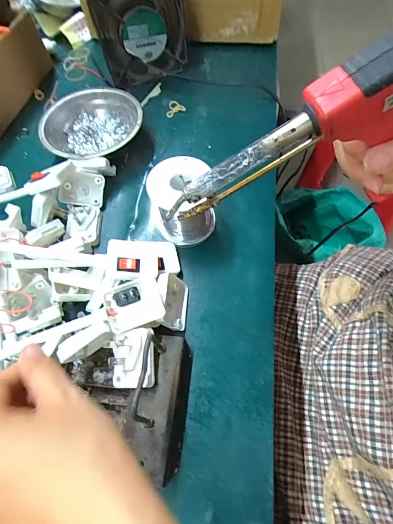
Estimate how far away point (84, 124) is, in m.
0.38
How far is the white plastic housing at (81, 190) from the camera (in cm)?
36.1
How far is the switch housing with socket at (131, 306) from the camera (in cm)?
26.5
